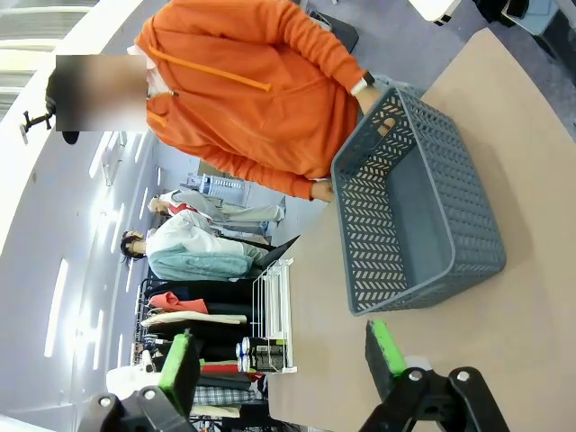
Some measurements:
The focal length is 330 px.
1. From where the camera is, is the spot at pixel (166, 37) the more distant one compared to the spot at pixel (49, 179)?
no
2. Looking at this photo, what's the depth of the spot at pixel (133, 219), in centimeters?
502.4
3. What's the camera depth reading for the spot at pixel (174, 311), in centimeters?
184.1
4. For the spot at pixel (392, 112) and the spot at pixel (348, 321), which is farther from the camera?
spot at pixel (348, 321)
5. I'm wondering how far the spot at pixel (49, 179) is from the spot at pixel (174, 311). (Unit: centimeters)
217.3
6. dist the spot at pixel (133, 219) to the spot at pixel (348, 321), in centimeters?
508.7
7. How much distance separates the camera from the spot at pixel (538, 54), in centimeters?
87.6
